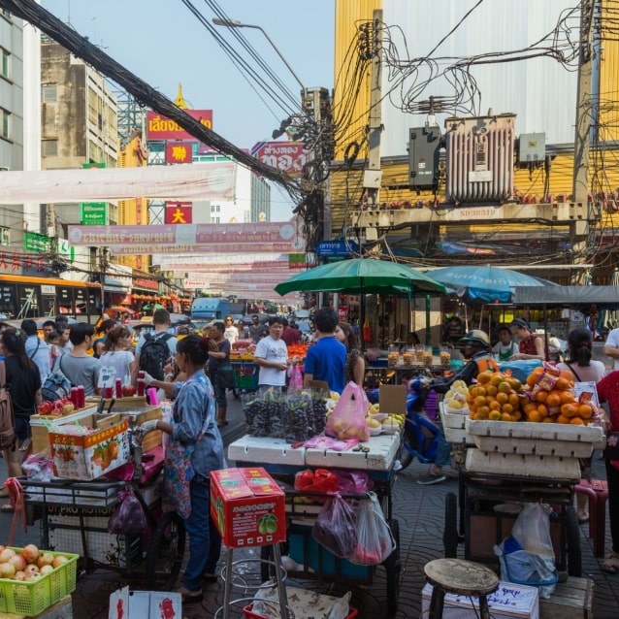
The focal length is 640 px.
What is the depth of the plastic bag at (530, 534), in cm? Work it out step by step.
Opposite edges: (533, 502), (533, 554)
Actual span ≈ 31.9 cm
Apparent span = 554 - 502 = 52 px
Distance = focal length × actual span / apparent span = 640 × 31.9 / 52 = 392.6 cm
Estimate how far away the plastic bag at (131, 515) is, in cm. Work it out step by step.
Opposite edges: (128, 488), (128, 535)
Actual span ≈ 30.2 cm
Apparent span = 535 - 488 = 47 px
Distance = focal length × actual span / apparent span = 640 × 30.2 / 47 = 411.2 cm
